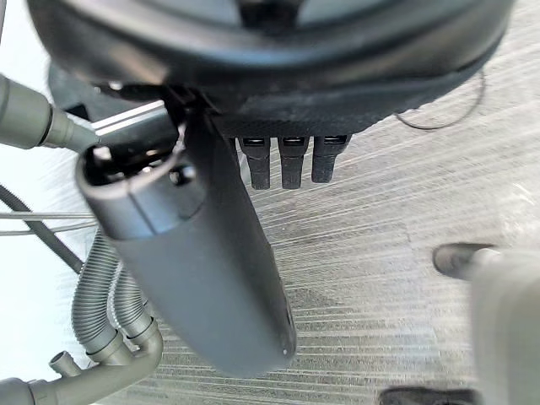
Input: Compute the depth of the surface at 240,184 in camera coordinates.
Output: about 64 millimeters
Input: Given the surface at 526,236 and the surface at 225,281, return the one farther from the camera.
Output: the surface at 526,236
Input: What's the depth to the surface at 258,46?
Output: about 43 millimeters
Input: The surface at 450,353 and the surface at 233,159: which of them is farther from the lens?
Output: the surface at 450,353
